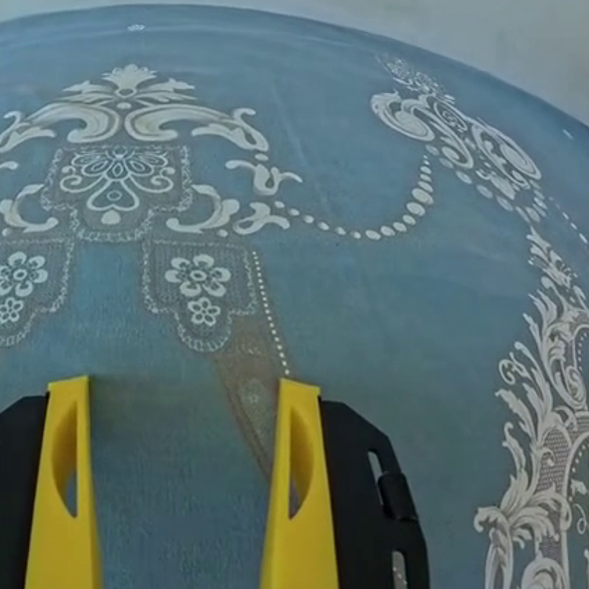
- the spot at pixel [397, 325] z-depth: 31 cm.
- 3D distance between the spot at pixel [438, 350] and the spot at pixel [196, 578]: 24 cm.
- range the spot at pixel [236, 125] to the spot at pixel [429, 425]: 36 cm.
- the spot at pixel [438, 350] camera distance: 31 cm.
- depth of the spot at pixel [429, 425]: 27 cm.
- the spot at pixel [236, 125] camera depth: 43 cm.
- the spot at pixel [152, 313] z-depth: 26 cm.
